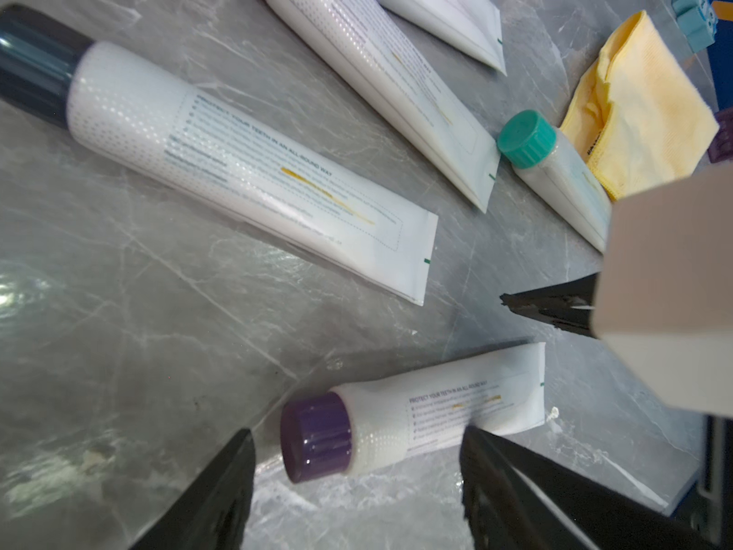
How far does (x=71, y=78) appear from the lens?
8.2cm

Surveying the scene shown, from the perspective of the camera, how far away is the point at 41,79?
0.08 metres

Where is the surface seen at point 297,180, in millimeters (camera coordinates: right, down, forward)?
(-27, -34, 117)

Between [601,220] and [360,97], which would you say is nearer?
[360,97]

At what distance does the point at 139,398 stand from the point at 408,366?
0.11 m

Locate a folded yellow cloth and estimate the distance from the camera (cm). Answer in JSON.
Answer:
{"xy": [633, 108], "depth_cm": 27.8}

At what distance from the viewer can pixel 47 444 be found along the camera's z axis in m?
0.10

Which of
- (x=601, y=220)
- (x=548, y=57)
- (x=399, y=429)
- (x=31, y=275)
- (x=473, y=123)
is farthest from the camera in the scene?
(x=548, y=57)

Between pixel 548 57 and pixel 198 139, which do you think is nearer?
pixel 198 139

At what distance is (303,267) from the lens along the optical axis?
13.8 cm

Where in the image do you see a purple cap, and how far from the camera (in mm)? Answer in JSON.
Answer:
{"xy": [318, 437], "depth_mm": 115}

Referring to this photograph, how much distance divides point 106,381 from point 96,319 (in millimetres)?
20

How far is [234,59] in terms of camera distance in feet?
0.43

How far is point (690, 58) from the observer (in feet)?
1.31

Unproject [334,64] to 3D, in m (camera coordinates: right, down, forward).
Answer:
(-0.015, -0.094, 0.145)

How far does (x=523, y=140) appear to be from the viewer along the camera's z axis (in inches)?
7.18

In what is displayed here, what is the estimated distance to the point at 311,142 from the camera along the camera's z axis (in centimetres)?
14.4

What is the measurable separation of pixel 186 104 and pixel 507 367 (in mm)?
186

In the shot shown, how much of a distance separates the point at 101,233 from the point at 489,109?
222 millimetres
